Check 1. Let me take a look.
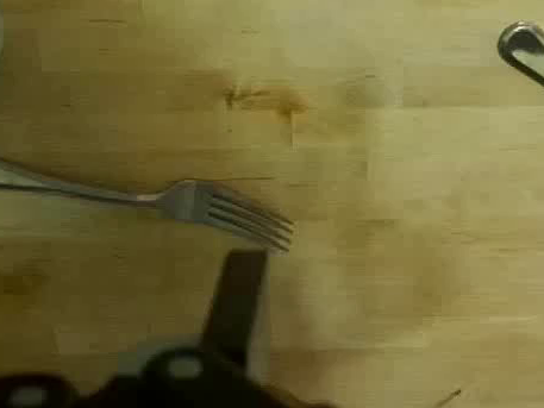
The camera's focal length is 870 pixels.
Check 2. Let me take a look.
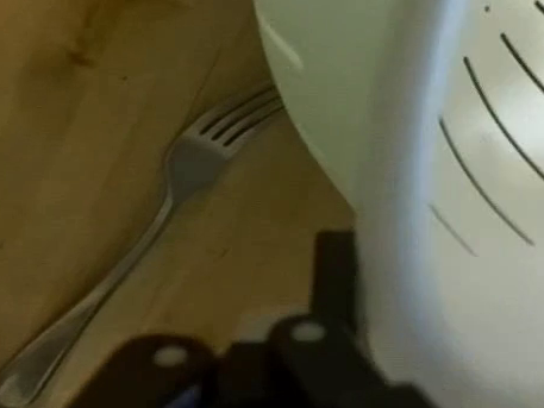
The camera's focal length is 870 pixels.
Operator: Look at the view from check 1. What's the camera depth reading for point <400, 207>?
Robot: Roughly 50.5 cm from the viewpoint.
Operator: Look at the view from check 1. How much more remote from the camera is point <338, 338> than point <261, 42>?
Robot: It's 9.0 cm farther away.
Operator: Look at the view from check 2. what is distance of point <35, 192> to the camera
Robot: It's 35.0 cm away.
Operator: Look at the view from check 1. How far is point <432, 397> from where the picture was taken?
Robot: 57.0 cm.
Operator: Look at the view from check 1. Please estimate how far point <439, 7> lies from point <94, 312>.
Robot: Roughly 27.9 cm in a straight line.
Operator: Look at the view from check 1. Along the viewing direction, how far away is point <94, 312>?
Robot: 55.0 cm or so.
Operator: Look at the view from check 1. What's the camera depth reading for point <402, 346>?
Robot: Point <402, 346> sits about 55.2 cm away.
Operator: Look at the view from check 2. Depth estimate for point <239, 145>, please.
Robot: It's about 37.0 cm away.
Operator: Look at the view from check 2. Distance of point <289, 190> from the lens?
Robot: 40.0 cm or so.
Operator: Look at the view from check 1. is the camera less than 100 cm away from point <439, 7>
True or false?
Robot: True
